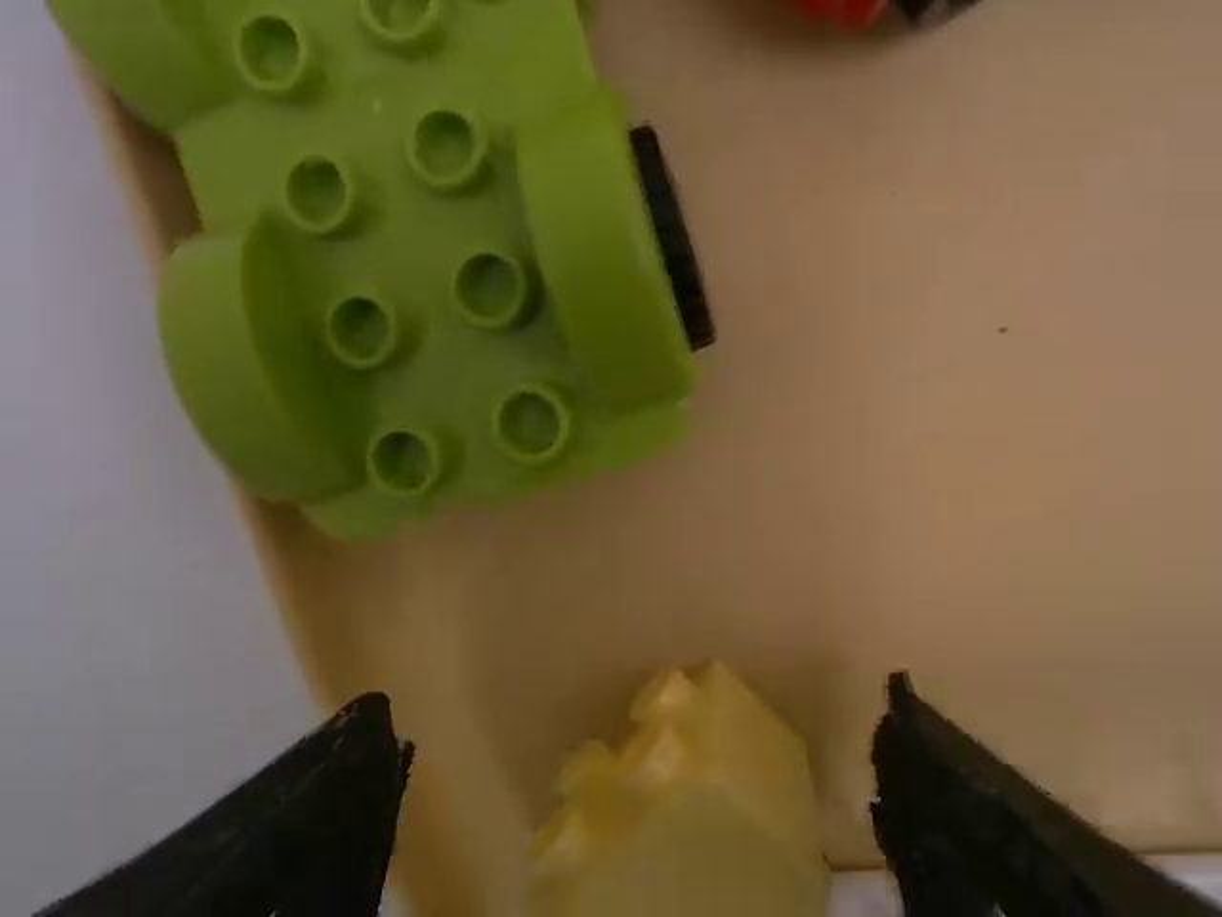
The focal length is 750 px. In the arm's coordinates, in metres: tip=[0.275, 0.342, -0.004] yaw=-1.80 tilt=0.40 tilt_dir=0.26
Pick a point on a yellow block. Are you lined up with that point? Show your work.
Yellow block: at (705, 812)
Where the gripper would land: (642, 709)
Gap right in the picture ≈ 0.010 m
Gap up in the picture ≈ -0.007 m
Picture right, in the arm's axes = (cos(yaw), sin(yaw)) = (cos(-1.80), sin(-1.80)) = (-0.227, -0.974)
Picture up, in the arm's axes = (-sin(yaw), cos(yaw)) = (0.974, -0.227)
Move = gap right × picture right + gap up × picture up = 0.010 × (-0.227, -0.974) + (-0.007) × (0.974, -0.227) = (-0.009, -0.008) m
New position = tip + move = (0.275, 0.342) + (-0.009, -0.008) = (0.266, 0.334) m
Distance to move = √((-0.009)² + (-0.008)²) = 0.012 m
Lined up (within 0.02 m)? 0.012 < 0.02, so yes
